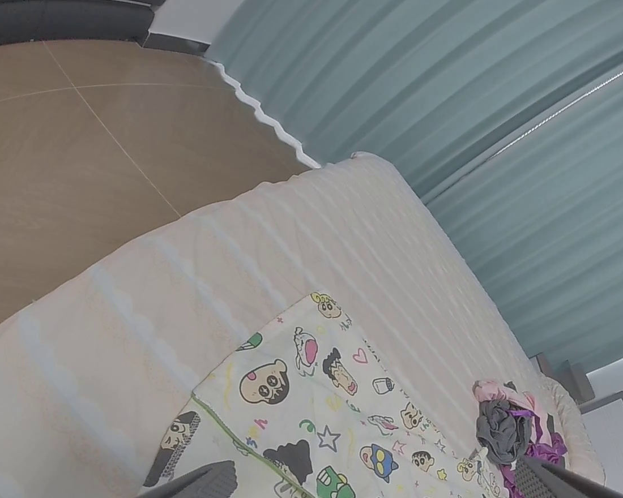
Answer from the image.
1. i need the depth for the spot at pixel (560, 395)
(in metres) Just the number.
1.137
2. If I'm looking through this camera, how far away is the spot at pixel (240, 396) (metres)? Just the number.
0.235
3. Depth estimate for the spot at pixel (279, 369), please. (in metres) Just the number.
0.275
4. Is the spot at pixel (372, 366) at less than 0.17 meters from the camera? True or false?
False.
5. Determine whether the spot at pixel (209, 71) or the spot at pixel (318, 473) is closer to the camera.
spot at pixel (318, 473)
